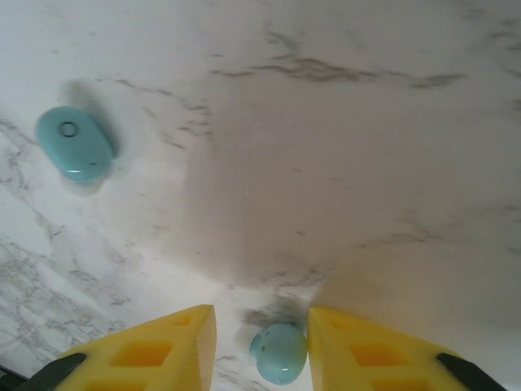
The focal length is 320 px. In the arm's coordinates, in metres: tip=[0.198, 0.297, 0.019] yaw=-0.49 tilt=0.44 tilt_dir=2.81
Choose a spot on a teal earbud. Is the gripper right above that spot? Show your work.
Teal earbud: pixel (279, 352)
Spot straight below the gripper: (272, 303)
Gap right in the picture ≈ 0.007 m
Gap up in the picture ≈ -0.007 m
Picture right, in the arm's axes = (cos(yaw), sin(yaw)) = (cos(-0.49), sin(-0.49)) = (0.882, -0.471)
Picture up, in the arm's axes = (-sin(yaw), cos(yaw)) = (0.471, 0.882)
Move = gap right * picture right + gap up * picture up = 0.007 * (0.882, -0.471) + (-0.007) * (0.471, 0.882) = (0.003, -0.009) m
New position = tip + move = (0.198, 0.297) + (0.003, -0.009) = (0.201, 0.288) m
Distance to move = sqrt(0.003^2 + (-0.009)^2) = 0.009 m
Lined up (within 0.02 m)? 0.009 < 0.02, so yes
